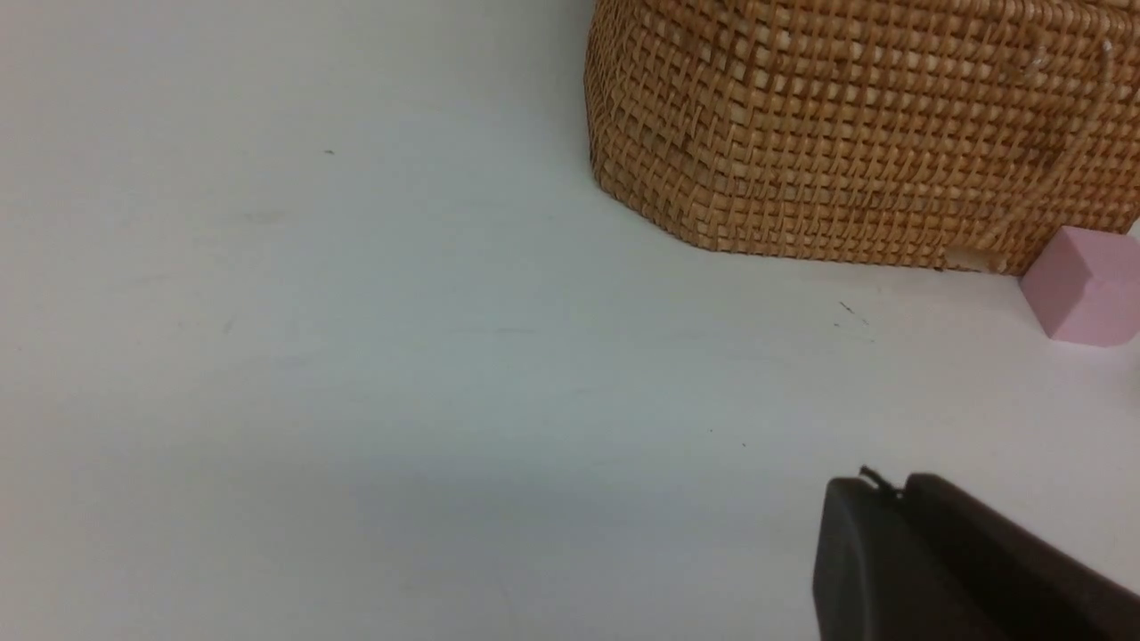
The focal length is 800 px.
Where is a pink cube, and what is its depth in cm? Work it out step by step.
Position in the image: (1087, 285)
Edge pixels: (1079, 228), (1079, 344)
Size in the image = 344 − 228 = 116 px
Physical size ≈ 4.8 cm
Depth = focal length × physical size ÷ size in the image = 800 × 4.8 ÷ 116 = 33.1 cm
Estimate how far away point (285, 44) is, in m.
0.390
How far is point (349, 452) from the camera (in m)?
0.238
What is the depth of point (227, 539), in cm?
21.3
